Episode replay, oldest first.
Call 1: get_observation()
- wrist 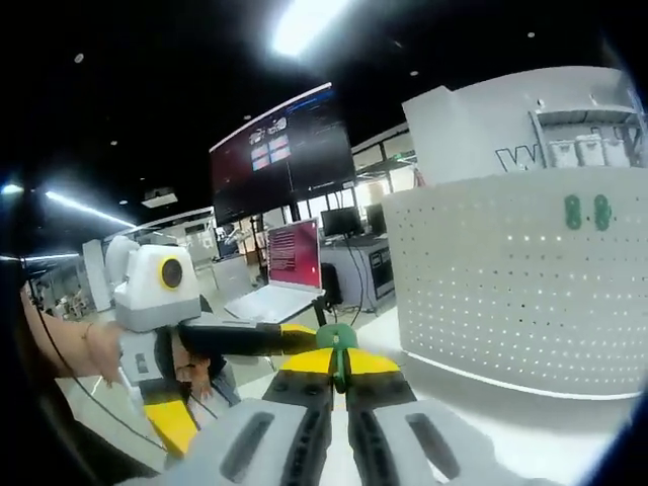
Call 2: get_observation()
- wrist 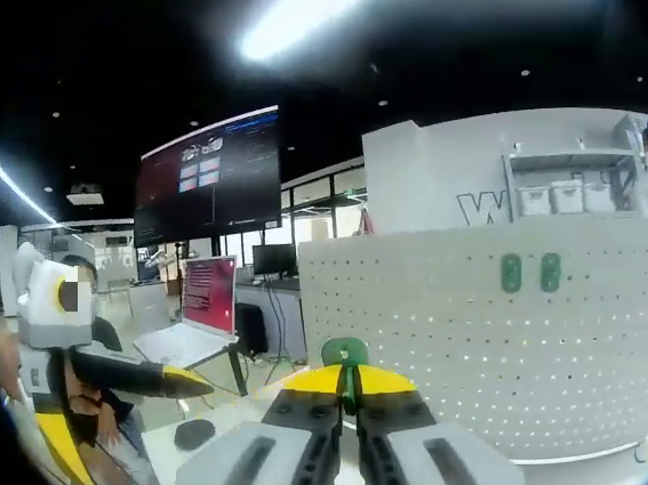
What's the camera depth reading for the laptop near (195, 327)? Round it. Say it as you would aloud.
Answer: Seventy-three centimetres.
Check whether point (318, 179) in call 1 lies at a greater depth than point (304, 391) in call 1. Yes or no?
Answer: Yes.
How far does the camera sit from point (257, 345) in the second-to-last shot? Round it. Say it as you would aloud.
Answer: Sixteen centimetres.
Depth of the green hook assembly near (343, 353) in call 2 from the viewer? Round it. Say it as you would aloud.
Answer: Twelve centimetres.
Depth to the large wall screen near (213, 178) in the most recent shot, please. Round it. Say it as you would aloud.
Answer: Sixty-three centimetres.
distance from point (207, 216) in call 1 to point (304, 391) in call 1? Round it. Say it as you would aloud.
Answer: Six hundred thirty-three centimetres.
